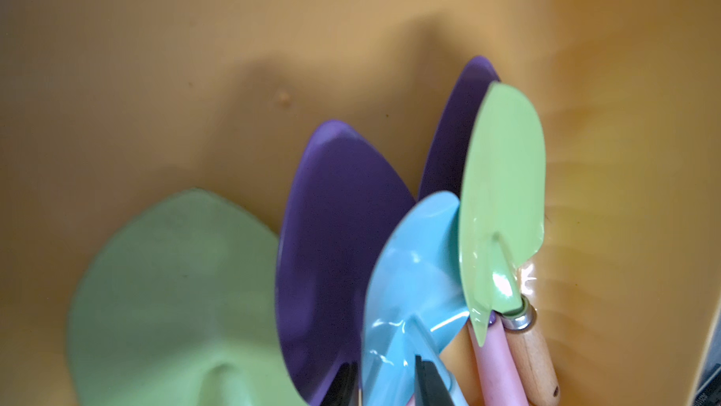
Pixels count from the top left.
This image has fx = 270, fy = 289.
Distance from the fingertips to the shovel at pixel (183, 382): 7 cm.
